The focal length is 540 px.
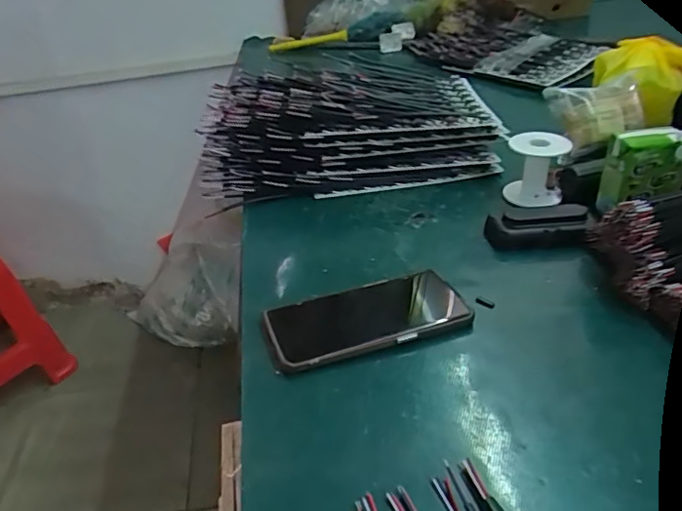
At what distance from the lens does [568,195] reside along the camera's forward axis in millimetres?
598

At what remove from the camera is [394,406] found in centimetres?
37.9

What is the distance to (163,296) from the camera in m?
1.425

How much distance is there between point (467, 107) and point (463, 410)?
44.2cm

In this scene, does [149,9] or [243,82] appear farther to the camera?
[149,9]

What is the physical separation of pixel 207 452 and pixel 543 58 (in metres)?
1.020

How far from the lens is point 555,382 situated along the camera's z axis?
395 millimetres

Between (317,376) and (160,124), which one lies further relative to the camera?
(160,124)

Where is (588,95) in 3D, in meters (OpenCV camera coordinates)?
(0.299, -0.193, 0.656)

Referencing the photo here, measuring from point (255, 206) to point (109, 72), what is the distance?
0.929m

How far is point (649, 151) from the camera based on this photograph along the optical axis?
511mm

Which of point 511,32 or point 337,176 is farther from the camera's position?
point 511,32

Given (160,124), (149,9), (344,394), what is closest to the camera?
(344,394)

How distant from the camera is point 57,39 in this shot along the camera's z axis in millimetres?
1267

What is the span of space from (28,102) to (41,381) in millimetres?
703

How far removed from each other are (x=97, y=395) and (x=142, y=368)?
0.125 m

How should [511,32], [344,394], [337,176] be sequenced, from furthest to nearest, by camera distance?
[511,32], [337,176], [344,394]

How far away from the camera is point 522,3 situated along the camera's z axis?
1121mm

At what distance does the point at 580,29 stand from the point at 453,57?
0.288 m

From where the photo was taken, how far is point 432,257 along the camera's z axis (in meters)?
0.519

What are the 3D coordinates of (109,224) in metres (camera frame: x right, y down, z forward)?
(-0.663, -0.088, 1.561)

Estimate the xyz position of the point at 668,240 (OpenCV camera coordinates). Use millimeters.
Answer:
(264, -12, 439)

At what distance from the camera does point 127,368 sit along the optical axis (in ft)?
4.731
